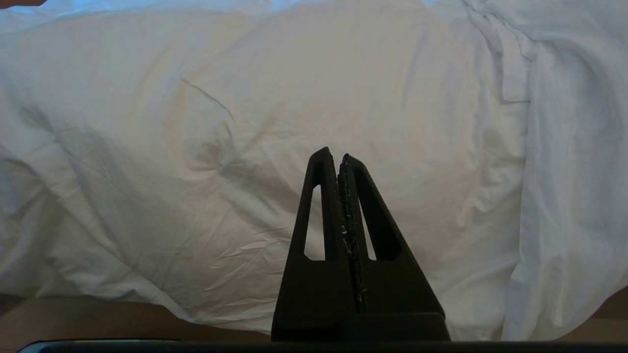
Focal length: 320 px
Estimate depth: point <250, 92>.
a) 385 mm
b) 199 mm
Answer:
a) 385 mm
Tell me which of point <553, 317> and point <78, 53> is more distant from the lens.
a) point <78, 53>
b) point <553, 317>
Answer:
a) point <78, 53>
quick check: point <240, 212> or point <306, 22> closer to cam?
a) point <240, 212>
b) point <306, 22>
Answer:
a) point <240, 212>
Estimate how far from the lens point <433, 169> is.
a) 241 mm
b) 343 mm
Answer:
b) 343 mm
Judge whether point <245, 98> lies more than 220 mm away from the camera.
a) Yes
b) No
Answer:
a) Yes
